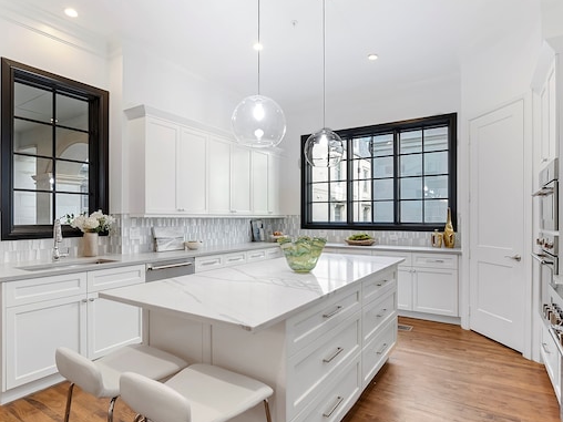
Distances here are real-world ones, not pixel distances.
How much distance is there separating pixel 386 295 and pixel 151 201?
2.52 m

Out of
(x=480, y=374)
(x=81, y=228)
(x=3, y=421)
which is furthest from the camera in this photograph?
(x=81, y=228)

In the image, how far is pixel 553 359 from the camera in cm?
220

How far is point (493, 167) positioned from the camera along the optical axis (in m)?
3.40

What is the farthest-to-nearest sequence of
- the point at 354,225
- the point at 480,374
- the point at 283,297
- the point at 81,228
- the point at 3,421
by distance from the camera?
1. the point at 354,225
2. the point at 81,228
3. the point at 480,374
4. the point at 3,421
5. the point at 283,297

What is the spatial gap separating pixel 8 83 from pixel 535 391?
4811 mm

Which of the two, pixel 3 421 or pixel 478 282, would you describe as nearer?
pixel 3 421

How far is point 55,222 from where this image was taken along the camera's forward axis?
323cm

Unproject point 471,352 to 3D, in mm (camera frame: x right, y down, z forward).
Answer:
(1768, 1319, 3149)

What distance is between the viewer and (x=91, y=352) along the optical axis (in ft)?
9.63

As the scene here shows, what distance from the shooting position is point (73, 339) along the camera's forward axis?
2.82 meters

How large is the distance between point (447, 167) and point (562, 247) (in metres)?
2.55

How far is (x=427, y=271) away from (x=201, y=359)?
3.19 metres

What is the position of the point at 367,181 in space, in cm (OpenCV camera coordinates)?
(132, -45, 527)

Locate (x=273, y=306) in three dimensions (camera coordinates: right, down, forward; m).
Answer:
(-0.03, 0.42, 1.55)

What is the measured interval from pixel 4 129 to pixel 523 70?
458cm

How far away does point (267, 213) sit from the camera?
5.49 meters

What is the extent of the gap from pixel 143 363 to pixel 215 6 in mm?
2856

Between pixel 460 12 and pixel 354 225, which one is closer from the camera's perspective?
pixel 460 12

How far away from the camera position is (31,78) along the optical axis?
10.8ft

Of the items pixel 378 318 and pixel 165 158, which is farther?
pixel 165 158

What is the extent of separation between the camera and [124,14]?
3.27 metres

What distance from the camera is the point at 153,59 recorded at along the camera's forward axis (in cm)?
402
